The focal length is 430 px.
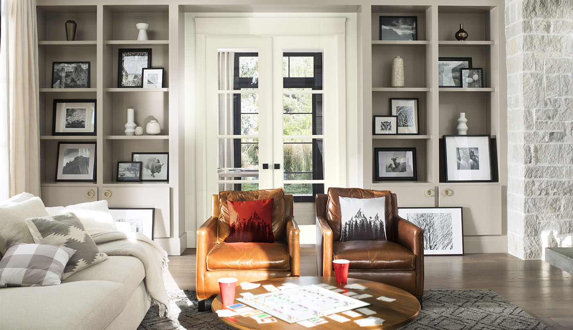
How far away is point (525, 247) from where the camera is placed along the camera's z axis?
4.35 metres

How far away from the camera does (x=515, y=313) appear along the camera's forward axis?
9.50ft

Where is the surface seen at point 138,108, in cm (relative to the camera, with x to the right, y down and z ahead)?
(-166, -64, 486)

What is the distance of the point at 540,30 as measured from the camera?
4367 mm

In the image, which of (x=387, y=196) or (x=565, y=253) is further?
(x=387, y=196)

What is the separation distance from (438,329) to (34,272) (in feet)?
7.48

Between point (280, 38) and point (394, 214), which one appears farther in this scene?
point (280, 38)

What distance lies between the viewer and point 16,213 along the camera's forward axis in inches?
94.9

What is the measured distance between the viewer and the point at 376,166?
4797 millimetres

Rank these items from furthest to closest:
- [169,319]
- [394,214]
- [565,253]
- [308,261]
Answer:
[308,261] → [394,214] → [169,319] → [565,253]

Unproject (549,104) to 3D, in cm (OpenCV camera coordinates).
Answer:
(265, -61, 436)

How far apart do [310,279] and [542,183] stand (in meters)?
3.10

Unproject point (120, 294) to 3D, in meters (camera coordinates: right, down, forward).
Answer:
(-0.83, 0.65, 2.17)

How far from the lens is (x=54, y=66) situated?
15.6 feet

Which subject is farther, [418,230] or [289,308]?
[418,230]

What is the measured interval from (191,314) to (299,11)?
3.34 meters

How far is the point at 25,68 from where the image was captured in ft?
13.4

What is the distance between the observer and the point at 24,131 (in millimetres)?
4059

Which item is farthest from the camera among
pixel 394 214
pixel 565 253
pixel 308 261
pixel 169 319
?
pixel 308 261

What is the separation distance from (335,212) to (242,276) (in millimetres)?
989

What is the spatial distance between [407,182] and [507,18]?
6.63 feet

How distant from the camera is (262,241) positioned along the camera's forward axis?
3291mm

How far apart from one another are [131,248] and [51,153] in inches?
106
